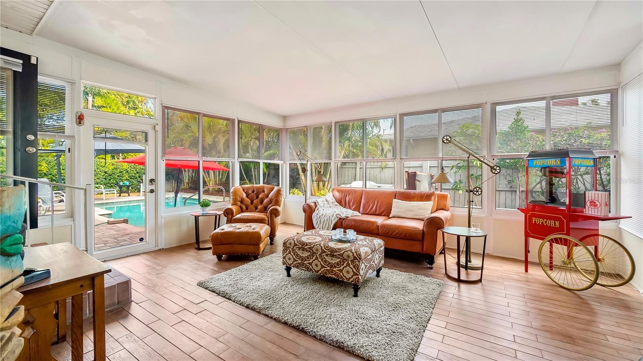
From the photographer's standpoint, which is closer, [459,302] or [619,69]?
[459,302]

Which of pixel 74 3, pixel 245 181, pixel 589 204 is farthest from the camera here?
pixel 245 181

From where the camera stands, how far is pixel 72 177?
3326mm

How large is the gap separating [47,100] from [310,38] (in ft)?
10.5

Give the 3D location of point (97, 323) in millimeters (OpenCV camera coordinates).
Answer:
(-1228, 782, 1447)

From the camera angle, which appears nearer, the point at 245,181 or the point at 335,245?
the point at 335,245

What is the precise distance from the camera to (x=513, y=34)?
2693 millimetres

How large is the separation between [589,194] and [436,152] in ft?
6.69

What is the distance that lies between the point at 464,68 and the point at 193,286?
4.35 m

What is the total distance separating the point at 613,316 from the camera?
2.36m

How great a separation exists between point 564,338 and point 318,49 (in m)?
3.48

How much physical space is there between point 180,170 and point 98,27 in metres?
2.32

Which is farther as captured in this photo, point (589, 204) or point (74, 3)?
point (589, 204)

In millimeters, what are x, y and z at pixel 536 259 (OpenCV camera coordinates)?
(3112, 1144, 3832)

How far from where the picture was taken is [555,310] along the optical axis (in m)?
2.46

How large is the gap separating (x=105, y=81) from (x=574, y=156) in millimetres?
5872

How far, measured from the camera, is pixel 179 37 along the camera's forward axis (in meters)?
2.82

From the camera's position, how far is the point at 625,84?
10.5 feet

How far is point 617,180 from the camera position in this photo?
341 centimetres

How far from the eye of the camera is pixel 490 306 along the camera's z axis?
254 cm

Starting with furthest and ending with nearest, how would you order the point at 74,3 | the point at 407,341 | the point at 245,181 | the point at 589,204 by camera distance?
the point at 245,181 > the point at 589,204 > the point at 74,3 > the point at 407,341

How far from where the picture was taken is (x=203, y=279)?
3.10m

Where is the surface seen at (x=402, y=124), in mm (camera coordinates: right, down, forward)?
(1545, -1075, 5070)
